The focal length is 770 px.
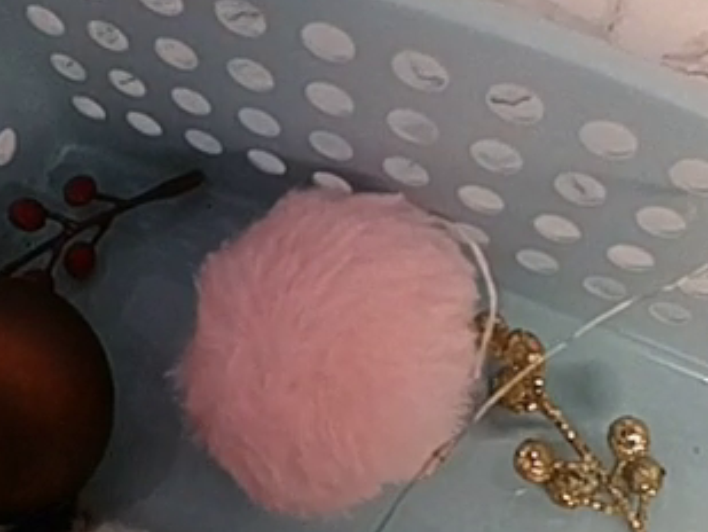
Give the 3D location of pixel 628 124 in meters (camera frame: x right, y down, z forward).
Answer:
(0.039, -0.021, 0.106)

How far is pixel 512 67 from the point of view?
0.347 feet

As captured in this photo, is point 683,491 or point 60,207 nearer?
point 683,491

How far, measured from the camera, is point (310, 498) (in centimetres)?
12.6

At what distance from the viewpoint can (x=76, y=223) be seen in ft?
0.55

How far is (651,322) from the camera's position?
157mm

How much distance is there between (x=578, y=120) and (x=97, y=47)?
9.0cm

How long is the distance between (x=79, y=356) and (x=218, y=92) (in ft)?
0.18

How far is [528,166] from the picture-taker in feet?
0.41

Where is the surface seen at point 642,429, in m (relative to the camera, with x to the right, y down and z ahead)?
(0.059, 0.033, 0.149)

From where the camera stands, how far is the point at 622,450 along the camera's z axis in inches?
5.84

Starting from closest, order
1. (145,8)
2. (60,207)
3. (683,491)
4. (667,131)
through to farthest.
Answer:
1. (667,131)
2. (145,8)
3. (683,491)
4. (60,207)

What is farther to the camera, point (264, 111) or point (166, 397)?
point (166, 397)

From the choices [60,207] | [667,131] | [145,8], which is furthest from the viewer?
[60,207]

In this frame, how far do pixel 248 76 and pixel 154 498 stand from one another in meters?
0.09

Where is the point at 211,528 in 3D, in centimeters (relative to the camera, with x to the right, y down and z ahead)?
(-3.1, 5.5, 15.6)

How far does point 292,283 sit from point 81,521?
2.91 inches

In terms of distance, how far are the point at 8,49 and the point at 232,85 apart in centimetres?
5.2

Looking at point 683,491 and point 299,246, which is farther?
point 683,491

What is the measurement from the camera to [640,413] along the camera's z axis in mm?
162

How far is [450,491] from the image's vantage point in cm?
15.8

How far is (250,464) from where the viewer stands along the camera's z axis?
12.7 cm

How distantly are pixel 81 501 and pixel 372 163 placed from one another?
0.10m
